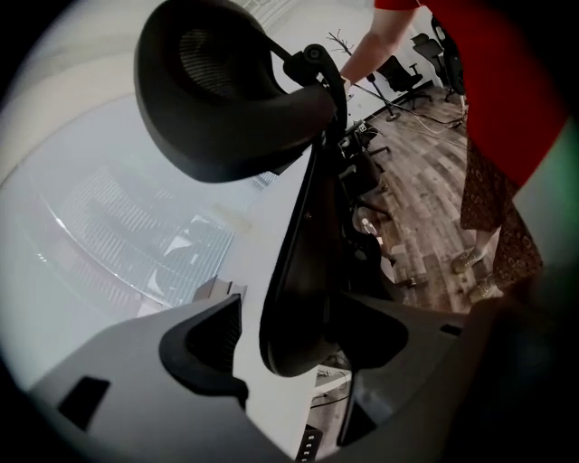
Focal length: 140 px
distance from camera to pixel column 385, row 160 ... 140cm.
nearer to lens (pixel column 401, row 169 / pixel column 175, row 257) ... Pixel column 175, row 257.
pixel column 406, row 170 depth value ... 111cm.
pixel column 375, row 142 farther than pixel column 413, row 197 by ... 75cm.
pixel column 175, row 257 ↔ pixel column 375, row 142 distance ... 266cm.
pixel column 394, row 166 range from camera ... 125cm.
